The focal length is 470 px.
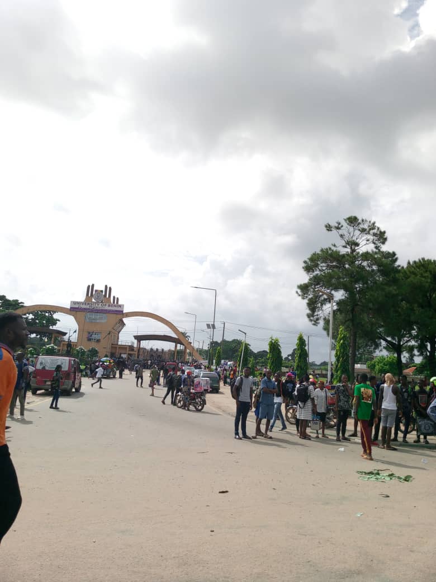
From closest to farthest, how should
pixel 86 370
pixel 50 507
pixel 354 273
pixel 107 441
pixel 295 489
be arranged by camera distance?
pixel 50 507 → pixel 295 489 → pixel 107 441 → pixel 354 273 → pixel 86 370

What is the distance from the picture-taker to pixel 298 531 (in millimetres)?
5016

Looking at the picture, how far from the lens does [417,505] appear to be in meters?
6.35

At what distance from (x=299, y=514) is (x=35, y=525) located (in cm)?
300

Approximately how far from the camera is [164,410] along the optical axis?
1920 cm

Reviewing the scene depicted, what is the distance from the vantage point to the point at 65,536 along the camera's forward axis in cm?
462

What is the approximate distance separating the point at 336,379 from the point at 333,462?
1954 centimetres

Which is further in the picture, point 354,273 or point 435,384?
point 354,273

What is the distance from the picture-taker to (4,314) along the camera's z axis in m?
3.55

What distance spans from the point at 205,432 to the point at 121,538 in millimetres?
8617

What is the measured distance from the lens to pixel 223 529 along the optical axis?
5.01 metres

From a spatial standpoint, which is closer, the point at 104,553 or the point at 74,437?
the point at 104,553

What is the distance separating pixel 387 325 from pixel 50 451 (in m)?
24.1

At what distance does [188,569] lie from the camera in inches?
156

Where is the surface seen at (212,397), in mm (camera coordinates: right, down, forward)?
(-400, 7249, 31891)

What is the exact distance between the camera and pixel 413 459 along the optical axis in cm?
1055

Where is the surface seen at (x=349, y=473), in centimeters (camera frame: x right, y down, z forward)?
(233, 324, 830)

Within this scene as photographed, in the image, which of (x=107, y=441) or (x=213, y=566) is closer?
(x=213, y=566)

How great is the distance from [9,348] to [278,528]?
3481mm

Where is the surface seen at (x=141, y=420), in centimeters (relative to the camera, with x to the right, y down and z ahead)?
(-246, 418, 1513)

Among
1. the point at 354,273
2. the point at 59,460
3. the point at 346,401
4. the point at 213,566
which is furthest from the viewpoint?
the point at 354,273

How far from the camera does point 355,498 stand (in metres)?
6.55

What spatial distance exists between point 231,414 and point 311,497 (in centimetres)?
1432
